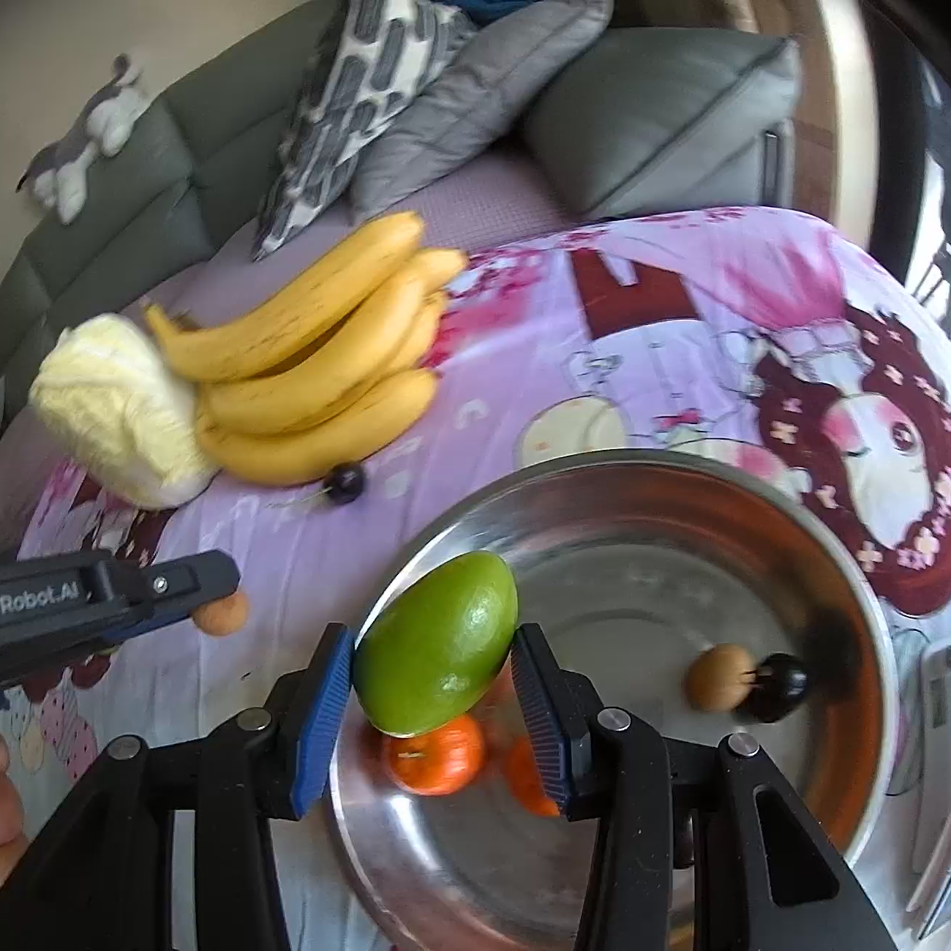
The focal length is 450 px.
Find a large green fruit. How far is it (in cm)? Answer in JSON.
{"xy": [433, 652], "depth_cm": 10.4}
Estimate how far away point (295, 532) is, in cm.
26.6
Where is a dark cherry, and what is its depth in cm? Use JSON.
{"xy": [778, 691], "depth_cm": 11.7}
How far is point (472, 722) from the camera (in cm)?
16.3
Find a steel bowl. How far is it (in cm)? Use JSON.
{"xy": [640, 559], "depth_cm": 18.0}
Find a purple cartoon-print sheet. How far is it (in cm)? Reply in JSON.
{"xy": [746, 338], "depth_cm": 20.2}
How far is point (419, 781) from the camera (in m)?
0.15
